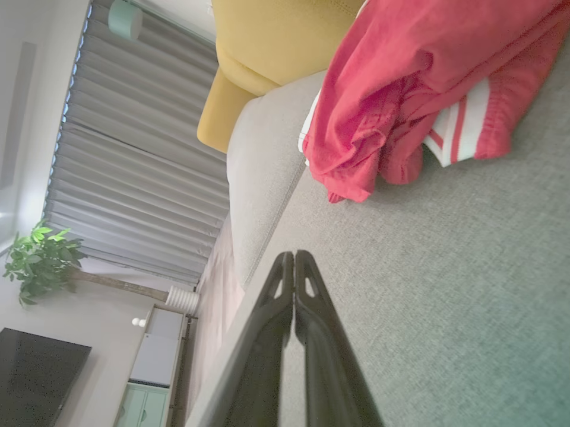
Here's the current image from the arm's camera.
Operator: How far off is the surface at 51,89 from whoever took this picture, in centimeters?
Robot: 305 cm
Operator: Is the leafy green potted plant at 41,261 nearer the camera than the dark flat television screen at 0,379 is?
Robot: no
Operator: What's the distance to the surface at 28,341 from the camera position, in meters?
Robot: 2.28 m
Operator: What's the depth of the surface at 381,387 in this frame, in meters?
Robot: 0.15 m
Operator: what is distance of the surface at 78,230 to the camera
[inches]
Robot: 143 in
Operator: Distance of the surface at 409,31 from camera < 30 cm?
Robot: yes
